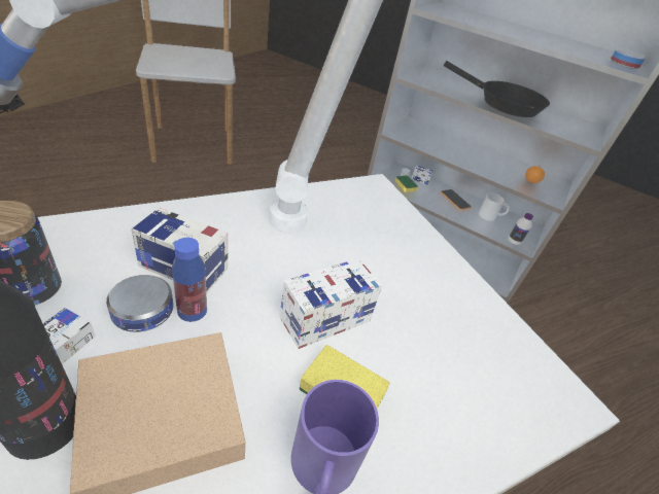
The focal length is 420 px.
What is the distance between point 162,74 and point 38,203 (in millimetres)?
775

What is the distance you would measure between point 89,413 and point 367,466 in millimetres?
316

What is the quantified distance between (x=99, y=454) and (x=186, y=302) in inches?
8.27

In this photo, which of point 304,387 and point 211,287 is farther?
point 211,287

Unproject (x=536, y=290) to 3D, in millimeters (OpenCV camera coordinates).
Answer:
(930, 196, 1869)

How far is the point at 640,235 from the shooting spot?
2.375 m

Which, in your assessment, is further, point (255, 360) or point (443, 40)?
point (443, 40)

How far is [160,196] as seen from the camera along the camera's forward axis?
6.413 ft

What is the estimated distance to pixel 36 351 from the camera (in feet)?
1.218

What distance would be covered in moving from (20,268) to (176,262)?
0.649ft

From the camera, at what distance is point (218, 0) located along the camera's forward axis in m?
2.076

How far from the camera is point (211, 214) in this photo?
0.798 metres

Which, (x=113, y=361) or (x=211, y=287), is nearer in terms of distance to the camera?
(x=113, y=361)

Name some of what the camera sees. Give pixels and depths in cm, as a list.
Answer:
- can (140,303): 57.5 cm
- box (328,302): 56.5 cm
- bottle (189,280): 55.1 cm

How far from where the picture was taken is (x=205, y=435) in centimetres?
44.7

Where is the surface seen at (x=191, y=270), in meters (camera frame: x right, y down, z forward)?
(-0.181, 0.030, 0.545)

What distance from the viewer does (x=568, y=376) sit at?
0.641m

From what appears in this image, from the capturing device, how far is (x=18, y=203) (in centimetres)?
54.1
